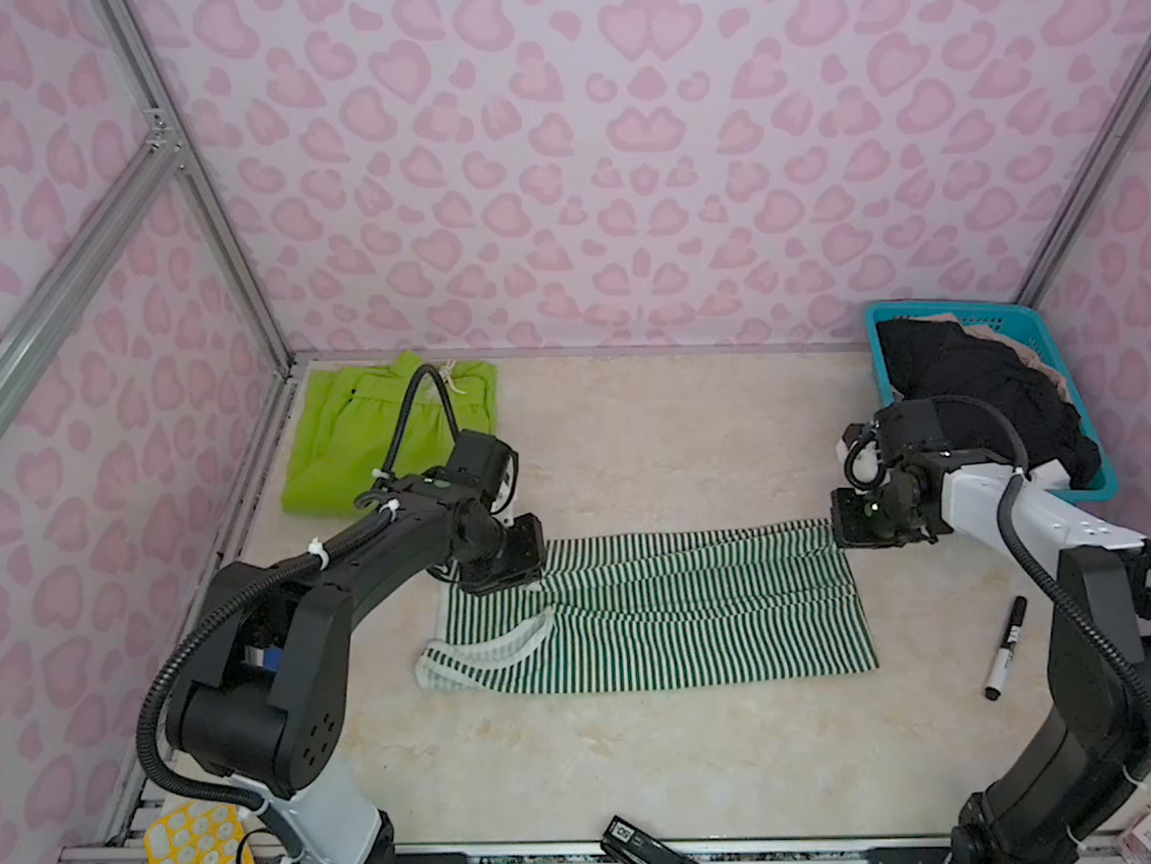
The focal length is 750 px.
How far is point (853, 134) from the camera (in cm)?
98.7
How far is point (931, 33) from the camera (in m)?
0.895
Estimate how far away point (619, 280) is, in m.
1.161
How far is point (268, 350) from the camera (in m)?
1.223
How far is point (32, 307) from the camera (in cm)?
73.0
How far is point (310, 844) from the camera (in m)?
0.581
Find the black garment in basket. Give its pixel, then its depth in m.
(1046, 432), 0.993 m
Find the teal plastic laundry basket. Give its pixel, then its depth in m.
(1026, 329), 1.132 m
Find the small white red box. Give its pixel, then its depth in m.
(1149, 850), 0.753 m
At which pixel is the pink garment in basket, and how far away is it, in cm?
(982, 330), 114.7 cm
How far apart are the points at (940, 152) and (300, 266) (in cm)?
92.5
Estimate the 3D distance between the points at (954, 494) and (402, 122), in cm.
78.2
